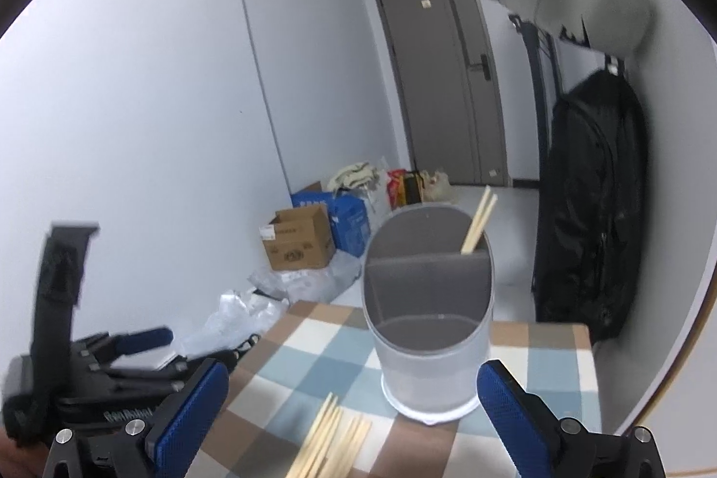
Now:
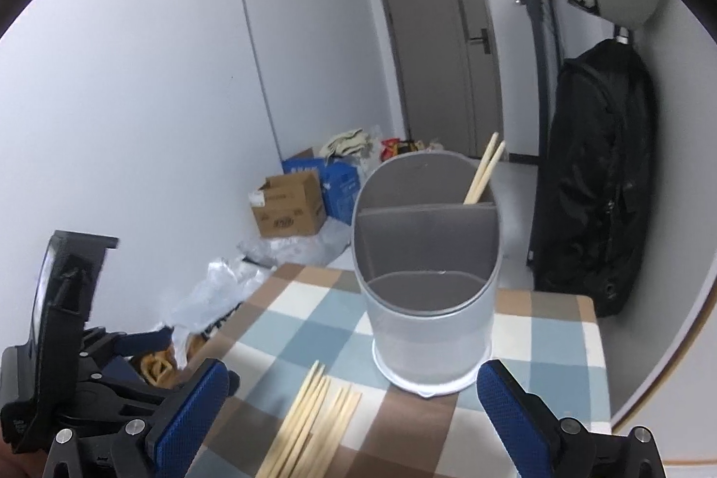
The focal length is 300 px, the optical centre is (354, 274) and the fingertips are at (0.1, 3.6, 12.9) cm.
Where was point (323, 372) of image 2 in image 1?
[337, 403]
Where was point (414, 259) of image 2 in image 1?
[418, 303]
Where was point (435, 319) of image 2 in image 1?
[436, 357]
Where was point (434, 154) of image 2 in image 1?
[435, 206]
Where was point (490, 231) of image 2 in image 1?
[484, 278]
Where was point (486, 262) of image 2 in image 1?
[481, 305]
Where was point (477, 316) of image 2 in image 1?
[474, 352]
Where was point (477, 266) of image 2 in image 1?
[474, 309]
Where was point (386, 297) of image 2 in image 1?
[393, 339]
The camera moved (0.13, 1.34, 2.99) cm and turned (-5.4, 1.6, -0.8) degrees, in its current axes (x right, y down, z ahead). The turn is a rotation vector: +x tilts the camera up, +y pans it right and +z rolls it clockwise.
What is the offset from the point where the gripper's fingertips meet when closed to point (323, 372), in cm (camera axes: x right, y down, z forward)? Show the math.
Match in image 1: (337, 403)
Lens distortion: small
Corrected for the turn = (337, 403) rotated by (5.4, -1.6, 0.8) degrees = (328, 371)
Disparity in x = 328 - 323 = 5 px, too small to triangulate
Depth by eye ≈ 28.5 cm
Right of the camera ≈ -3.1 cm
Down from the camera ≈ 9.7 cm
Offset = (right, down, depth) - fingertips = (-3.1, 9.7, 28.5) - (0.1, 3.6, 12.9) = (-3.2, 6.1, 15.6) cm
Between the fingers? no
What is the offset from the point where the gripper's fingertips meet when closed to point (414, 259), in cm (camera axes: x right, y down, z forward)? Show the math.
Match in image 1: (418, 303)
Lens distortion: small
Corrected for the turn = (418, 303) rotated by (5.4, -1.6, 0.8) degrees = (409, 275)
Disparity in y = 275 - 259 = 16 px
Pixels from centre = 275 - 274 = 1 px
Depth = (focal length × move down - pixels from centre × move ahead) / disparity = (300 × 1.34 - 1 × 2.99) / 16 = (402 - 2.99) / 16 = 399.01 / 16 = 24.9 cm
Right of the camera = (x - centre x) × depth / focal length = (414 - 354) × 24.9 / 300 = 5.0 cm
Down from the camera = (y - centre y) × depth / focal length = (259 - 274) × 24.9 / 300 = -1.2 cm
Offset = (right, down, depth) - fingertips = (5.0, -1.2, 24.9) - (0.1, 3.6, 12.9) = (4.9, -4.8, 12.0) cm
Between the fingers? no
